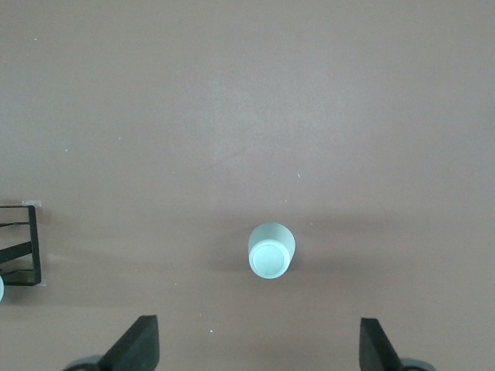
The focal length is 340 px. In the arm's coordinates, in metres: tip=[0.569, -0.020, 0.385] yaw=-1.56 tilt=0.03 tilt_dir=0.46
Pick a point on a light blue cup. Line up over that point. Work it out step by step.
Light blue cup: pixel (272, 242)
Going straight down, the gripper lands at: (279, 217)
Offset right in the image ≈ -0.008 m
Offset up in the image ≈ -0.021 m
Image right, in the arm's axes = (cos(yaw), sin(yaw)) = (cos(-1.56), sin(-1.56)) = (0.011, -1.000)
Image up, in the arm's axes = (-sin(yaw), cos(yaw)) = (1.000, 0.011)
Move = offset right × image right + offset up × image up = -0.008 × (0.011, -1.000) + (-0.021) × (1.000, 0.011) = (-0.021, 0.008) m
New position = tip + move = (0.569, -0.020) + (-0.021, 0.008) = (0.548, -0.012) m
Length of the move = √((-0.021)² + 0.008²) = 0.022 m
Lined up before moving (within 0.02 m)? 0.022 ≥ 0.02, so no
